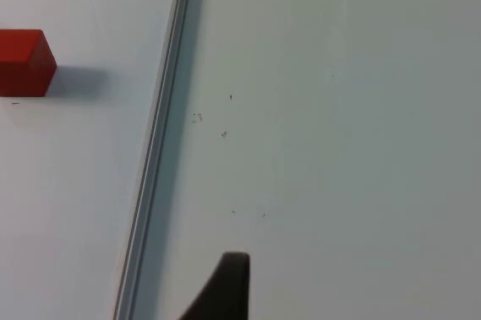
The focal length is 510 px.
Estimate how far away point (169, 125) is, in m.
0.526
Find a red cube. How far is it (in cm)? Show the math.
Position in the image: (24, 62)
Endpoints: (28, 29), (28, 96)
Size in the image = 96 − 29 = 67 px
Real size ≈ 6.7 cm
Depth = focal length × real size ÷ size in the image = 510 × 6.7 ÷ 67 = 51.0 cm
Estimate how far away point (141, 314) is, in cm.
39.8
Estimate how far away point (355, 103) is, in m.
0.537
